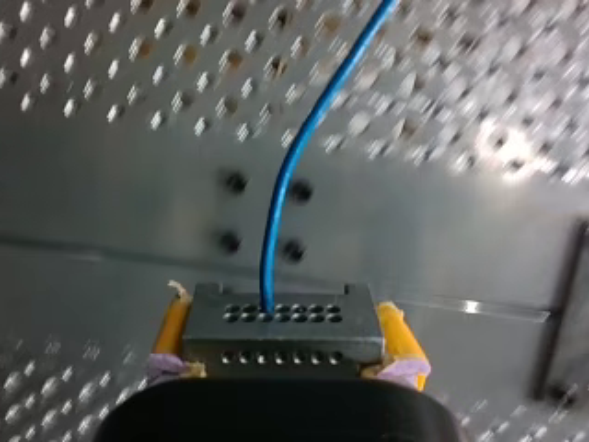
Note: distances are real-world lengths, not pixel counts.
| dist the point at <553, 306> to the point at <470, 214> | 6.1 centimeters. |
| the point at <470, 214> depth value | 25.8 centimeters. |
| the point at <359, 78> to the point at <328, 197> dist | 5.5 centimeters. |
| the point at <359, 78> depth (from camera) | 24.5 centimeters. |
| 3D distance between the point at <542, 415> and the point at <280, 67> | 21.4 centimeters. |
